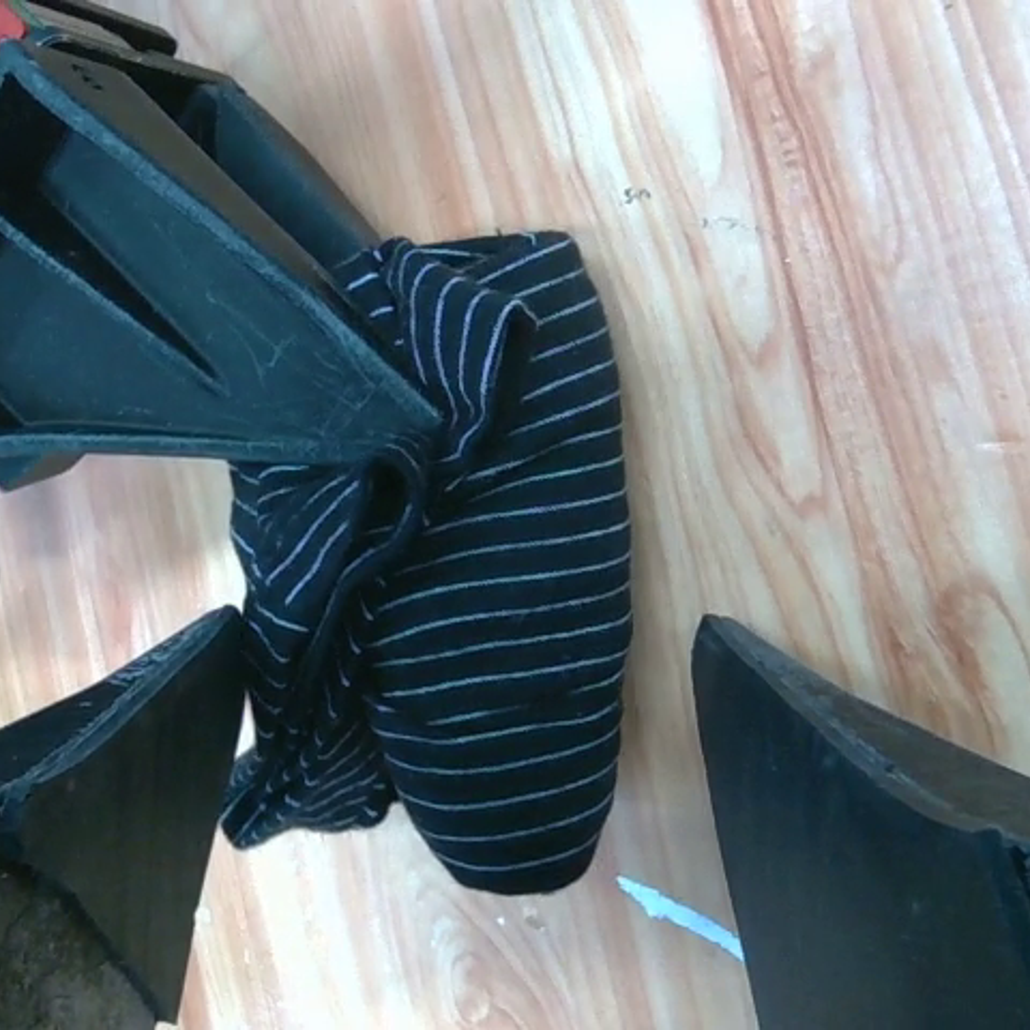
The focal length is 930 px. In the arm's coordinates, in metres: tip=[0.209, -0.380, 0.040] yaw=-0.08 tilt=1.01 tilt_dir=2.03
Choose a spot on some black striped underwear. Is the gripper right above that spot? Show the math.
Black striped underwear: at (498, 539)
Spot straight below the gripper: (471, 632)
Error right in the picture ≈ 0.007 m
Error up in the picture ≈ 0.015 m
Picture right, in the arm's axes = (cos(yaw), sin(yaw)) = (cos(-0.08), sin(-0.08)) = (0.997, -0.080)
Picture up, in the arm's axes = (-sin(yaw), cos(yaw)) = (0.080, 0.997)
Move = error right × picture right + error up × picture up = 0.007 × (0.997, -0.080) + 0.015 × (0.080, 0.997) = (0.008, 0.014) m
Goal = tip + move = (0.209, -0.380) + (0.008, 0.014) = (0.217, -0.366) m
Distance to move = √(0.008² + 0.014²) = 0.016 m
Lined up (within 0.02 m)? 0.016 < 0.02, so yes
